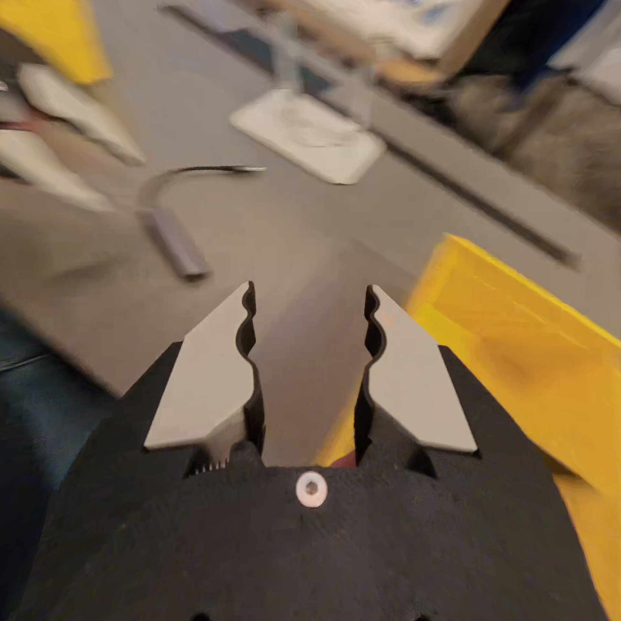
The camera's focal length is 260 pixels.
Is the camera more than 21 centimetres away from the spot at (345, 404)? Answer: yes
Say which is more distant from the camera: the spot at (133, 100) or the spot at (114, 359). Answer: the spot at (133, 100)
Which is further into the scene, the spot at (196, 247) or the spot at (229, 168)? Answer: the spot at (229, 168)
